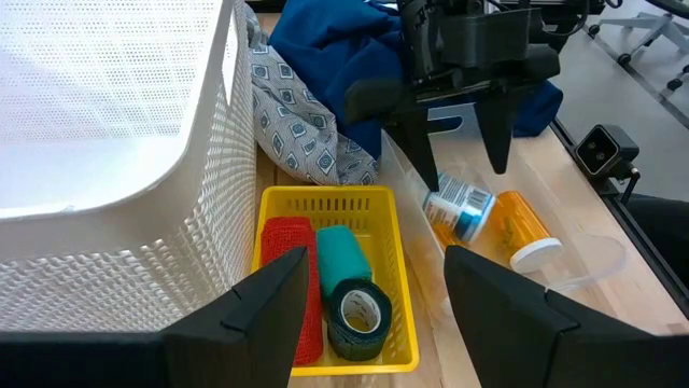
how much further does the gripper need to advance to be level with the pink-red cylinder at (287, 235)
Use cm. 14 cm
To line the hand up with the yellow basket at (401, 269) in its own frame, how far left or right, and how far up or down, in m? 0.03 m right; 0.08 m down
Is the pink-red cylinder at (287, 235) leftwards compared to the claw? yep
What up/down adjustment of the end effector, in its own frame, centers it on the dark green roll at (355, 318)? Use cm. 12 cm down
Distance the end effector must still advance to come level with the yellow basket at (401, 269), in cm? 13 cm
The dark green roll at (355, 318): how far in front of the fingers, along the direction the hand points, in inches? 5 in
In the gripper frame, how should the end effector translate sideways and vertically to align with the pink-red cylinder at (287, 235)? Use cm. 6 cm left; 6 cm down
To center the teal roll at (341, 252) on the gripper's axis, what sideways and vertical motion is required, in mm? 15 mm left; 83 mm down
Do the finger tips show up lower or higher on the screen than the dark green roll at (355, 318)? higher
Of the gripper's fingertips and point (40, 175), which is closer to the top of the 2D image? point (40, 175)
